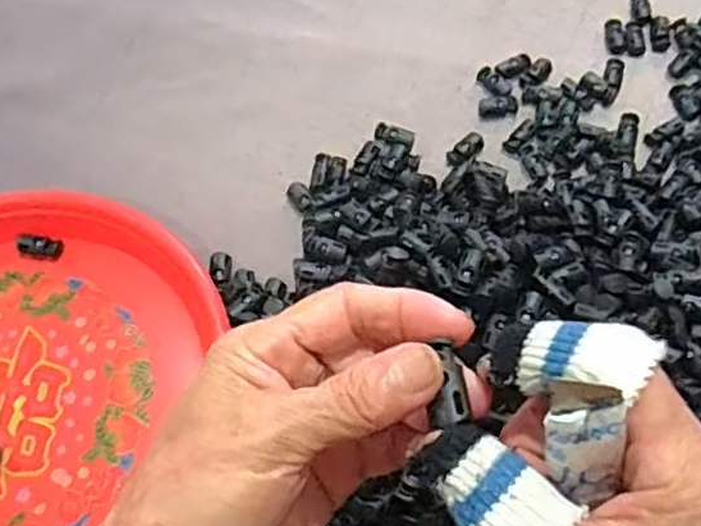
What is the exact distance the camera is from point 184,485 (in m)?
0.202

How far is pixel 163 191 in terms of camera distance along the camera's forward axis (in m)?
0.512

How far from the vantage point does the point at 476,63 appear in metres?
0.533

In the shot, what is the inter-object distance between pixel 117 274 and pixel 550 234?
0.905 feet

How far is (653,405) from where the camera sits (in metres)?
0.189

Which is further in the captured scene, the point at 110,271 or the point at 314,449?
the point at 110,271

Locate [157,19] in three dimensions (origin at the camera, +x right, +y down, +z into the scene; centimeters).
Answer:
(-14.7, -18.6, 55.6)

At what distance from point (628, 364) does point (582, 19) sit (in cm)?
42.9

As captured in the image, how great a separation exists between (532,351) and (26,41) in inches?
19.16

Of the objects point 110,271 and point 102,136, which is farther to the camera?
point 102,136

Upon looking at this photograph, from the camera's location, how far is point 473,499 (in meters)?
0.198

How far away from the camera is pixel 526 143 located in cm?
49.6

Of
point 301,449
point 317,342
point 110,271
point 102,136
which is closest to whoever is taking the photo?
point 301,449

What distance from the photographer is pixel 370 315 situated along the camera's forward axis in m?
0.234

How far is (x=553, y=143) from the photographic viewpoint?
49.5cm

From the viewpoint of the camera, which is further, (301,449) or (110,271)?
(110,271)

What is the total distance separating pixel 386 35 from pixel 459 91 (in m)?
0.078

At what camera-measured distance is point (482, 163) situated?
492 millimetres

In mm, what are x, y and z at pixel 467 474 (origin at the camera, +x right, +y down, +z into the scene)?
(33, 58, 200)

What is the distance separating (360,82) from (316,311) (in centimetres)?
33.3

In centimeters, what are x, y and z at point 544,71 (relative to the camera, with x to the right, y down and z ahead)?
(14.2, -14.0, 52.2)

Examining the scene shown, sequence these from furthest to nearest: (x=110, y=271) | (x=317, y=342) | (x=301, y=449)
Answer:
1. (x=110, y=271)
2. (x=317, y=342)
3. (x=301, y=449)
